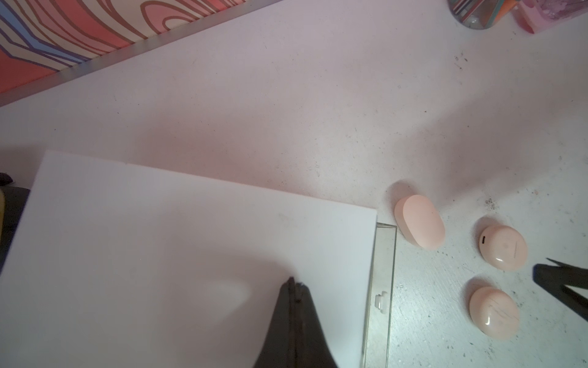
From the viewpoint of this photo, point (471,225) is twenty-five centimetres away.
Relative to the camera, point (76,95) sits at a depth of twenty-five centimetres.
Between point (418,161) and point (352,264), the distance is twenty centimetres.
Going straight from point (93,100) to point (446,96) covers forty-four centimetres.
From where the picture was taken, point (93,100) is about twenty-five centimetres away.
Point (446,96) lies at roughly twenty-seven centimetres from the camera.
